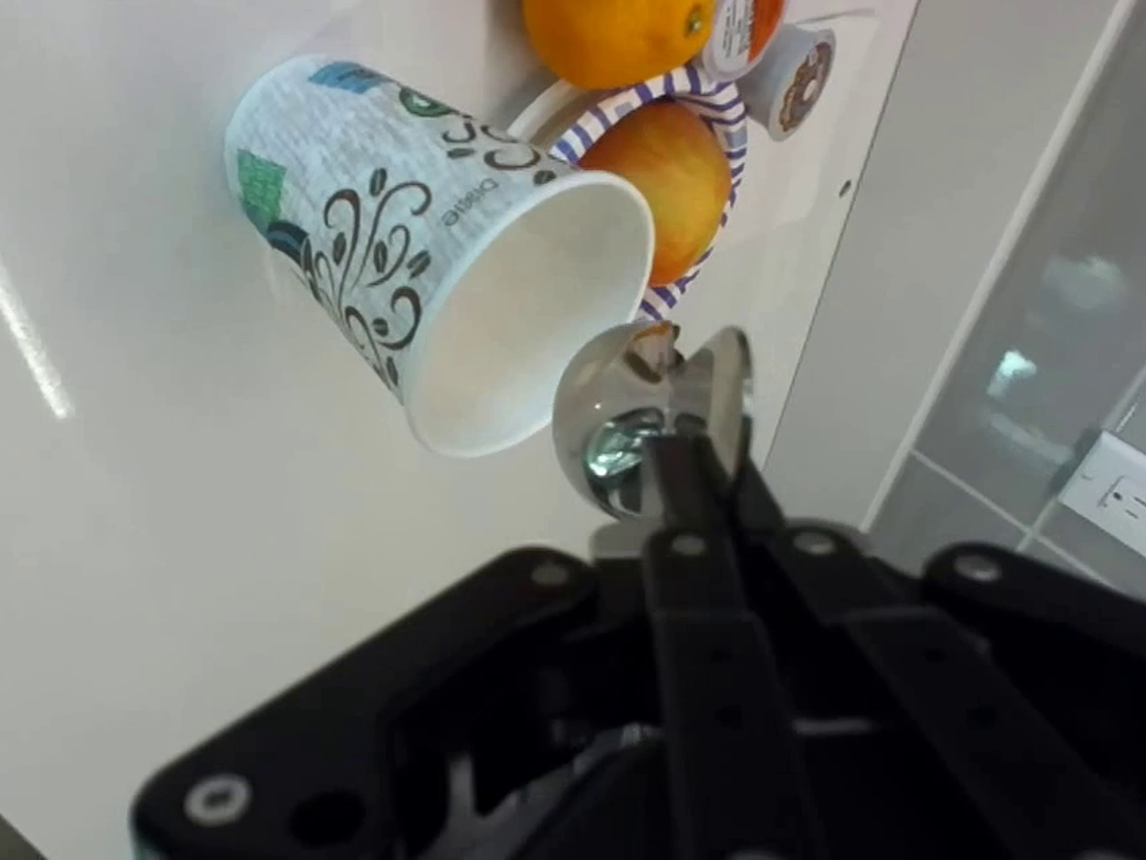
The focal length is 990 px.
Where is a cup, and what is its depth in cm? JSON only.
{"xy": [465, 247], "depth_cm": 22.6}
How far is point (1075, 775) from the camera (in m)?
0.078
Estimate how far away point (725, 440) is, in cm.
15.9
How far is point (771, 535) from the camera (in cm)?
13.1
